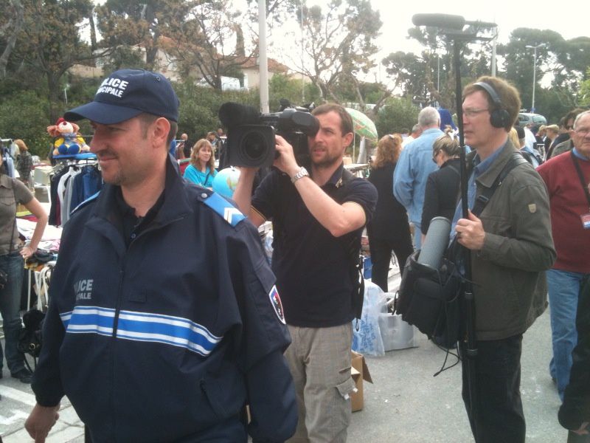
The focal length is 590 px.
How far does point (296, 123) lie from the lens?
2.73 metres

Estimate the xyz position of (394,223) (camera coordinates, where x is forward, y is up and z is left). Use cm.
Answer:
(606, -2, -103)

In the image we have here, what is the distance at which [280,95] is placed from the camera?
38062 millimetres

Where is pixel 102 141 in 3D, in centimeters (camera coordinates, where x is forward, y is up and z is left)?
(183, 25, 60)

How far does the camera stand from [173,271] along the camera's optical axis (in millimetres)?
1726

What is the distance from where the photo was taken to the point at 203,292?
1767mm

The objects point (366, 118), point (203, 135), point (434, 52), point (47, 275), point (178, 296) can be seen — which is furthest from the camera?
point (434, 52)

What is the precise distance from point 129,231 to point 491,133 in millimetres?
1752

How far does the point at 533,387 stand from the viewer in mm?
4527

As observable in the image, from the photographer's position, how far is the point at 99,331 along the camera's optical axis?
5.77ft

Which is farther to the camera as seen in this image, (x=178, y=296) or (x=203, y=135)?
(x=203, y=135)

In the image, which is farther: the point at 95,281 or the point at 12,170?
the point at 12,170

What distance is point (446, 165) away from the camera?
499cm

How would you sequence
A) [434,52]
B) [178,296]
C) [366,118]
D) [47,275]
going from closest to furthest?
[178,296], [47,275], [366,118], [434,52]

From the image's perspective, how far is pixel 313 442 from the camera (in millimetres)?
2836

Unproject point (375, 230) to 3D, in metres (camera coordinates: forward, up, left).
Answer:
(6.12, -0.10, -0.83)

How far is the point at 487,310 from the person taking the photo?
106 inches

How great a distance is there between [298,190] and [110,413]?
1.32 m

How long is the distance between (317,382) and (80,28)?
38007 millimetres

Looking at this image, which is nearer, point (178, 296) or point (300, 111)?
point (178, 296)

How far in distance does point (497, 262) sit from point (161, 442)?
162cm

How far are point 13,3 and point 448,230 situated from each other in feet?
89.8

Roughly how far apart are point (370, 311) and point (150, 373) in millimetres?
3615
